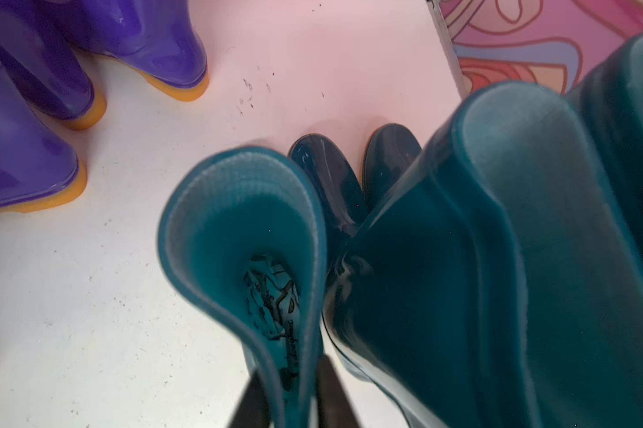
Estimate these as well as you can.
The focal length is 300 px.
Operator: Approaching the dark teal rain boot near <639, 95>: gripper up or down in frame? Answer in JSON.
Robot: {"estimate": "up"}
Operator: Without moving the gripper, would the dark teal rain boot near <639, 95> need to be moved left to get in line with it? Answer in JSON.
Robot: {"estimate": true}
